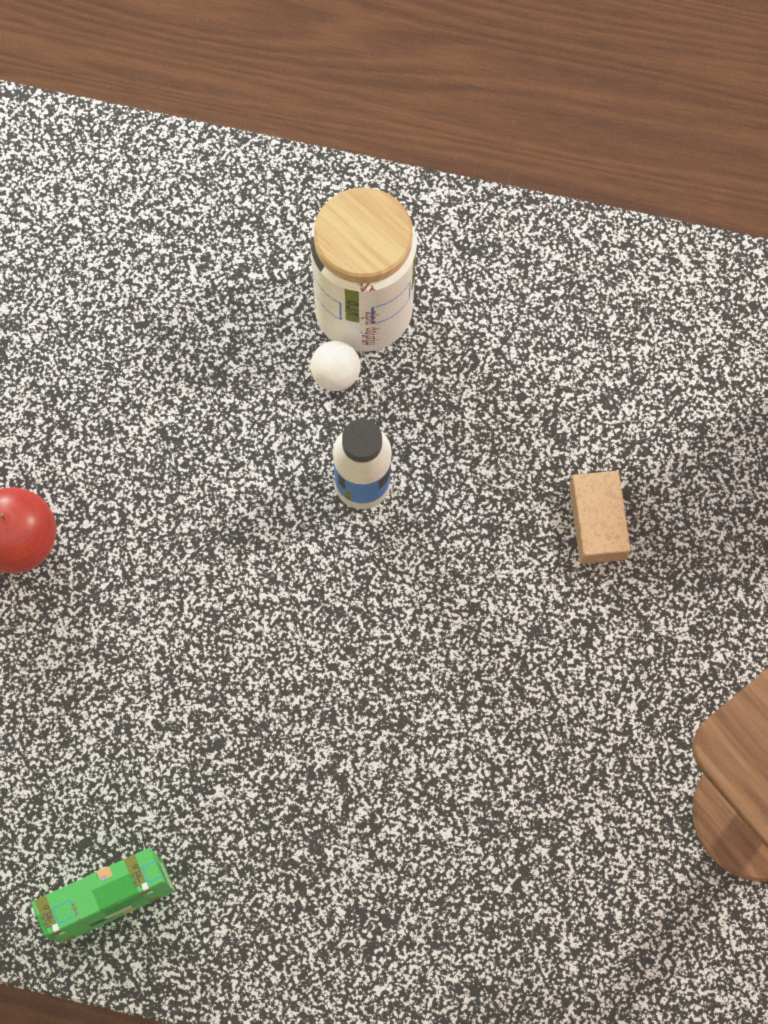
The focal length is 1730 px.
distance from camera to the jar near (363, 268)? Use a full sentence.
The distance from the camera to the jar near (363, 268) comes out to 128cm.

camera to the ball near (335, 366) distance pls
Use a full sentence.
Seen from the camera, the ball near (335, 366) lies at a depth of 137cm.

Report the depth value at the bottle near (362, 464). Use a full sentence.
From the lens, the bottle near (362, 464) is about 129cm away.

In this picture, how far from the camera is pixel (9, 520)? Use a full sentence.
From the viewpoint of this photo, pixel (9, 520) is 130cm away.

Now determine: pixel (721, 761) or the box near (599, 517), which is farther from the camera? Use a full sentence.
Comparing the box near (599, 517) and pixel (721, 761), the more distant object is the box near (599, 517).

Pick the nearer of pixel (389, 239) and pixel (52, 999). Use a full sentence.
Checking pixel (389, 239) against pixel (52, 999), the one with less depth is pixel (389, 239).

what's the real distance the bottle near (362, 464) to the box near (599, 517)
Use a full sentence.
The segment joining the bottle near (362, 464) and the box near (599, 517) has a length of 20cm.

